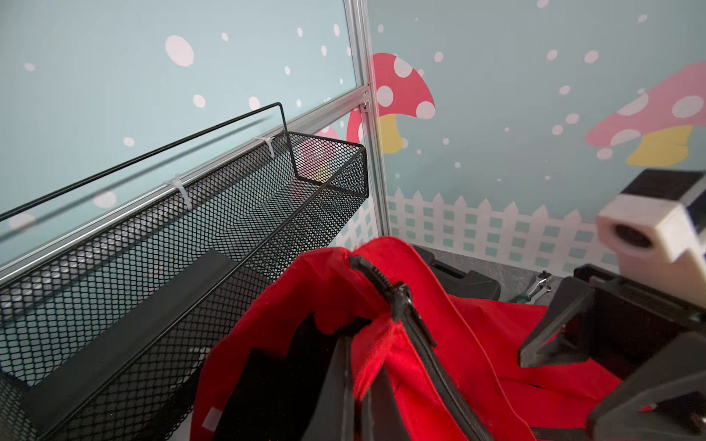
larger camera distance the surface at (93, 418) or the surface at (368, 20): The surface at (368, 20)
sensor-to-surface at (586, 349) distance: 20.4 cm
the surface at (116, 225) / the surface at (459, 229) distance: 72.5 cm
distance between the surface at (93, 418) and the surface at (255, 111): 31.1 cm
